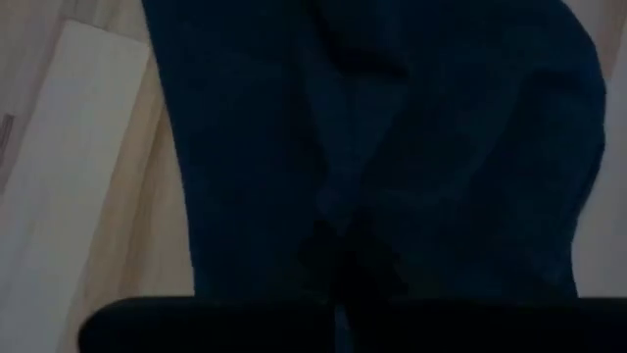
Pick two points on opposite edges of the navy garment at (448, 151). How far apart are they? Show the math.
Physical size ≈ 21.6 cm
Opposite edges: (177, 151), (602, 151)
Apparent size = 602 − 177 = 425 px
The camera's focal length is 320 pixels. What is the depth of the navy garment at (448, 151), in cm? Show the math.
Distance = focal length × physical size ÷ apparent size = 320 × 21.6 ÷ 425 = 16.3 cm
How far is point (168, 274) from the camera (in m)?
0.153
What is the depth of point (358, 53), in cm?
15.6
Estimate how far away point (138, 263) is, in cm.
15.2
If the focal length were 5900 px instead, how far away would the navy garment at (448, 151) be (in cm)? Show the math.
Distance = focal length × physical size ÷ apparent size = 5900 × 21.6 ÷ 425 = 299.9 cm
